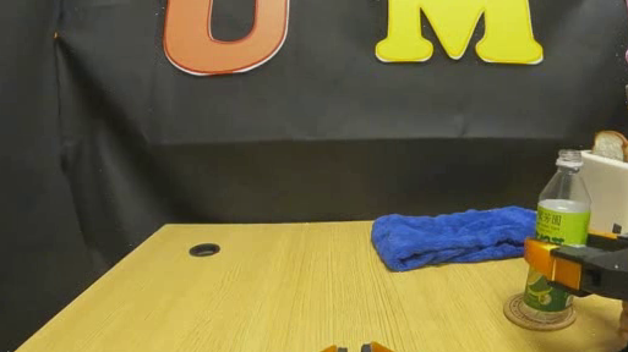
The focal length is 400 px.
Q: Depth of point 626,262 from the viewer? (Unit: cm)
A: 21.7 centimeters
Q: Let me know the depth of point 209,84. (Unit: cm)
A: 73.3 centimeters
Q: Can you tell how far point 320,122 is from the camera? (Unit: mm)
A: 721 millimeters
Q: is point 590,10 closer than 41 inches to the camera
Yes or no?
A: yes
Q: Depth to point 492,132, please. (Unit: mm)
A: 679 millimeters
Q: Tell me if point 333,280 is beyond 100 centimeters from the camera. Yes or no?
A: no
